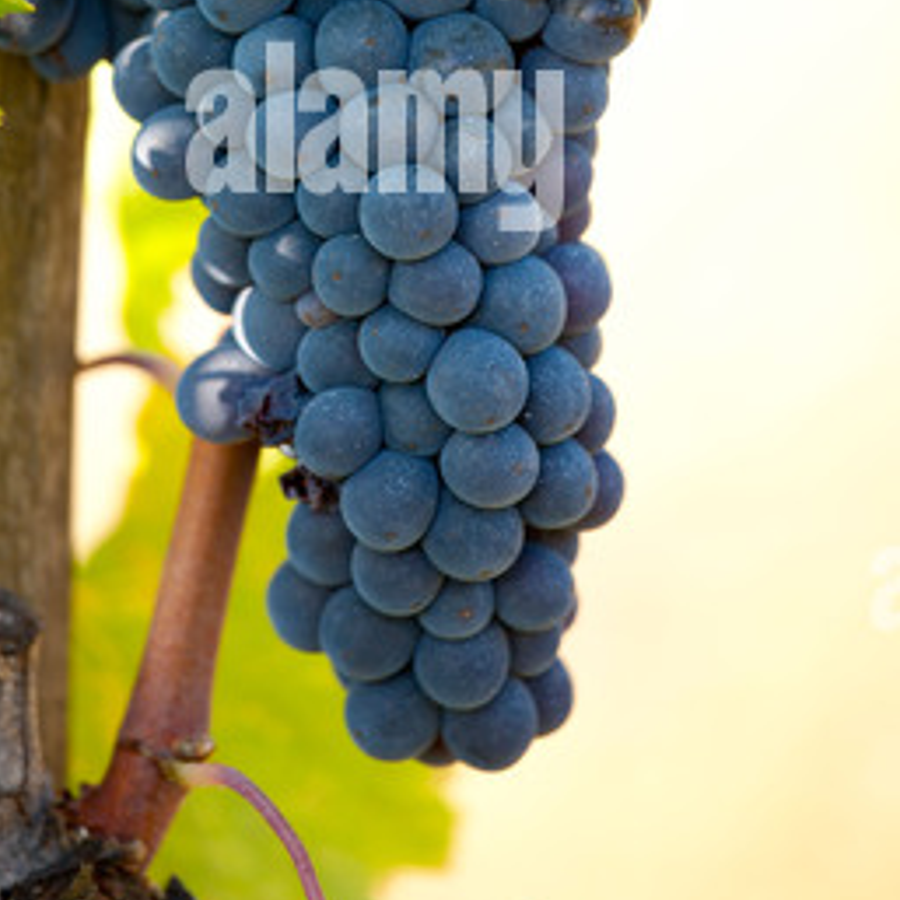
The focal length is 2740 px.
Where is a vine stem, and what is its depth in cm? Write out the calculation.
Position in the image: (176, 656)
Edges: (127, 838), (232, 446)
Size in the image = √((232 − 127)² + (838 − 446)²) = 406 px
Real size ≈ 6.5 cm
Depth = focal length × real size / size in the image = 2740 × 6.5 / 406 = 43.9 cm
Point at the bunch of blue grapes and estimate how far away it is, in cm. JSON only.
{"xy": [372, 145], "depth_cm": 37.8}
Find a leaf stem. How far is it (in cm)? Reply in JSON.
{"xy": [271, 821], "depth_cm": 41.4}
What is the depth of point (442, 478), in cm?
38.4
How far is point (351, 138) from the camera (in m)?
0.378
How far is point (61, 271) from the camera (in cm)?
45.8
